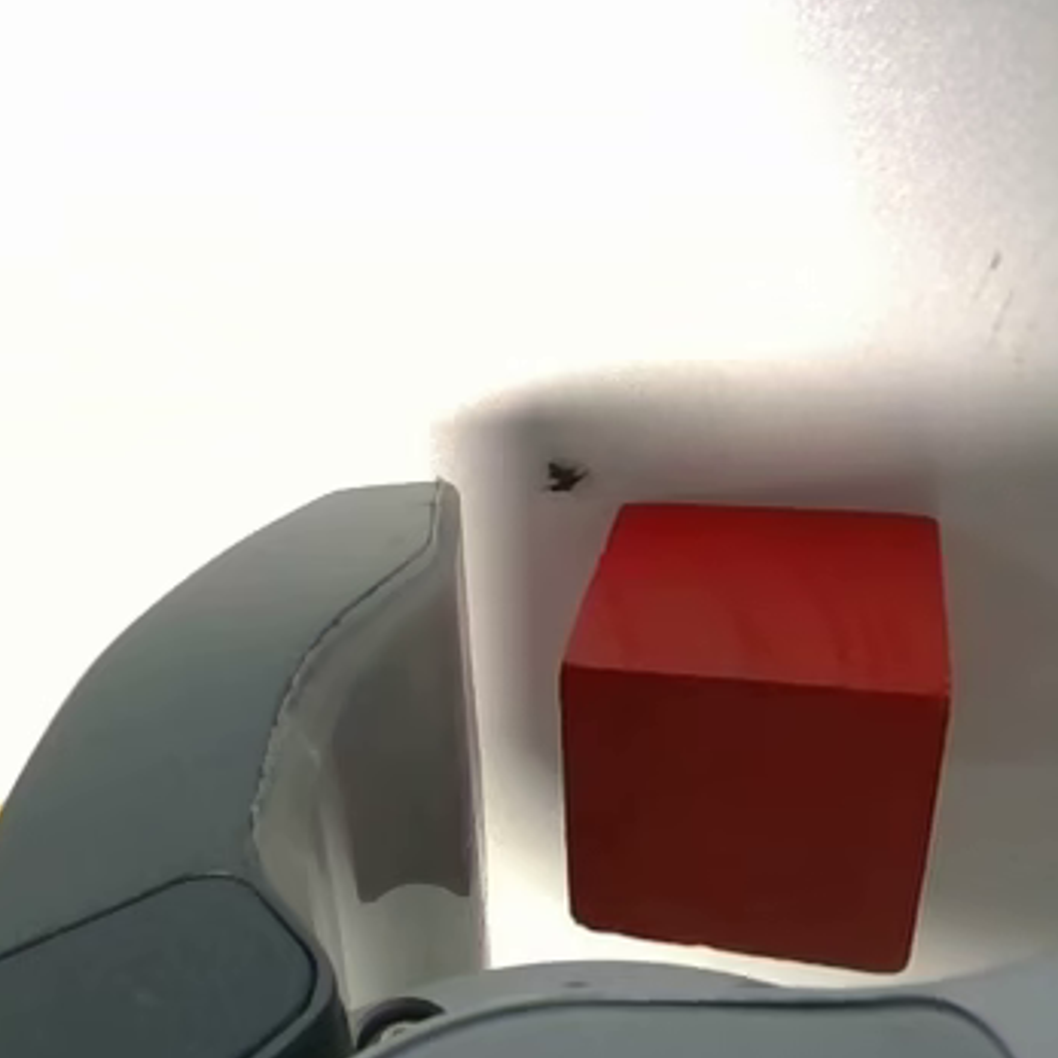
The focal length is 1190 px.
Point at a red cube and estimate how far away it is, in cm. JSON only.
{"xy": [760, 730], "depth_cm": 12.1}
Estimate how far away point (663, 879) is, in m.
0.133
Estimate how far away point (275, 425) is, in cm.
17.0
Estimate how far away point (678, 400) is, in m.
0.151
